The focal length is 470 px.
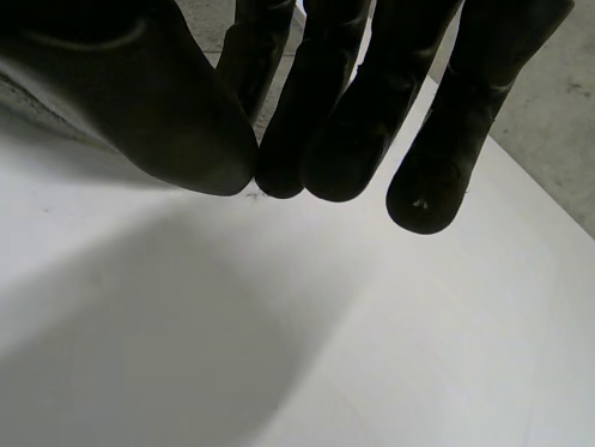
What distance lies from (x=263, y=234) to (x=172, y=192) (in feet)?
0.157

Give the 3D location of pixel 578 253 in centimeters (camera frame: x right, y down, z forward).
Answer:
(31.3, 3.4, 53.7)

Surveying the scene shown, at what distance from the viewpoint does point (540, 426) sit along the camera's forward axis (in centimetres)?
26.7

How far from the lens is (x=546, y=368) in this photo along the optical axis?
314 mm

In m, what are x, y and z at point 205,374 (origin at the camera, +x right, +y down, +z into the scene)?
(-0.032, 0.052, 0.161)

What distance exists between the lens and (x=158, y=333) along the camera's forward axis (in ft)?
0.527

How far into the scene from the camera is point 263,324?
0.630ft

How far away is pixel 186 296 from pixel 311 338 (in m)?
0.058

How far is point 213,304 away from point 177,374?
34mm

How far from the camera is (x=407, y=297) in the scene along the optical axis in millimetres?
265

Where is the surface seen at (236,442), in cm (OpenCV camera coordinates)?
(-2.0, 7.2, 15.2)

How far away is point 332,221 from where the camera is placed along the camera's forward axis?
27.0 cm

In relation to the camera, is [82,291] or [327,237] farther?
[327,237]

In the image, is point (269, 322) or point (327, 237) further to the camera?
point (327, 237)

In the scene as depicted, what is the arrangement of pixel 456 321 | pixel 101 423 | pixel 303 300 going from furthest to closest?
1. pixel 456 321
2. pixel 303 300
3. pixel 101 423

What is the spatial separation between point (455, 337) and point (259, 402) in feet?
0.475

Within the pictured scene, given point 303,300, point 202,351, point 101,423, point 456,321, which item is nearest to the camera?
point 101,423

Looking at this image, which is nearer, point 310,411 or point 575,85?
point 310,411

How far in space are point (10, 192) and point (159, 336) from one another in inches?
2.90

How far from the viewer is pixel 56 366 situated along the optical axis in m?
0.134

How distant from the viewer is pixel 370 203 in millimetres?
311

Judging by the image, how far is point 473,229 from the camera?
384 mm

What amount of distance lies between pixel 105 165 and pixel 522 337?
28.1cm
